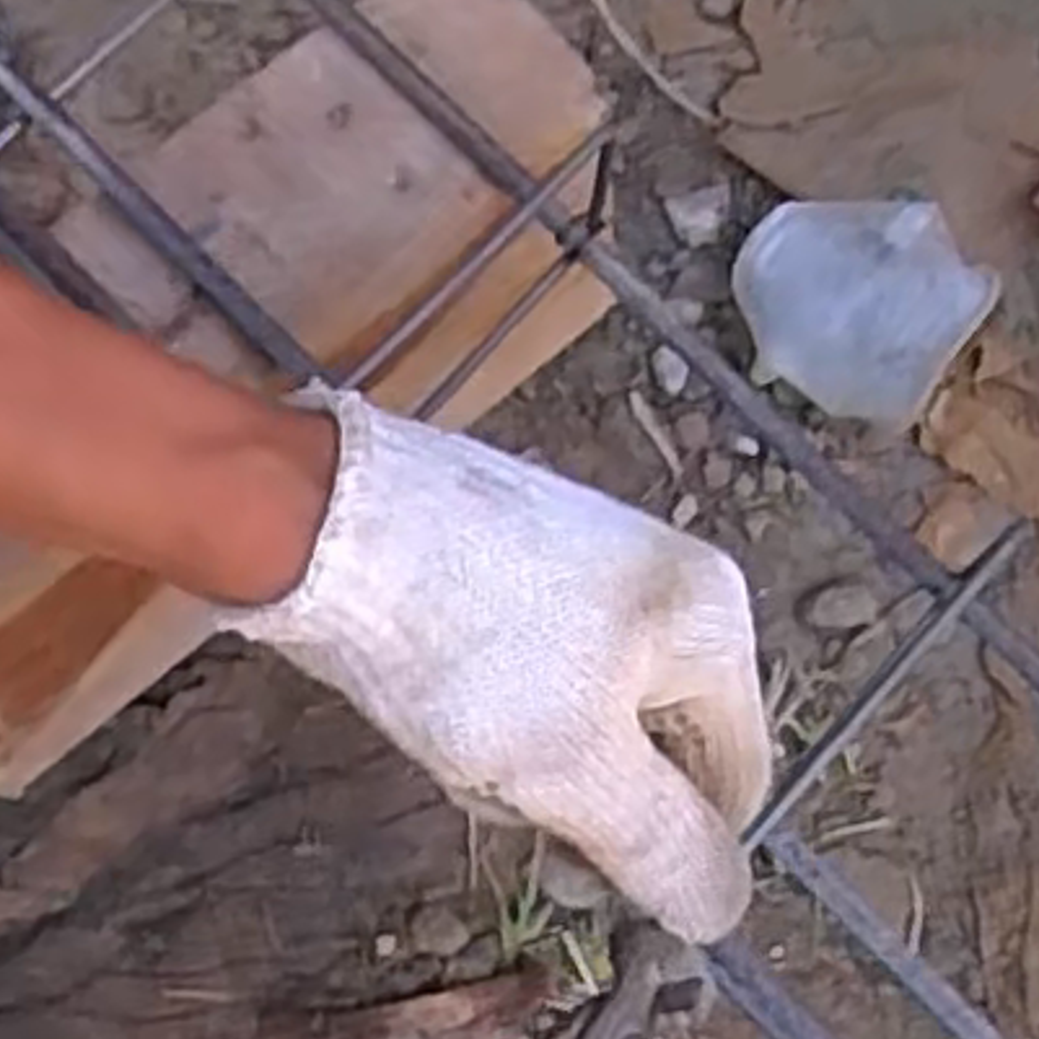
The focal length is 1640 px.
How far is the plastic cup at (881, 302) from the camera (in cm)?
62.8
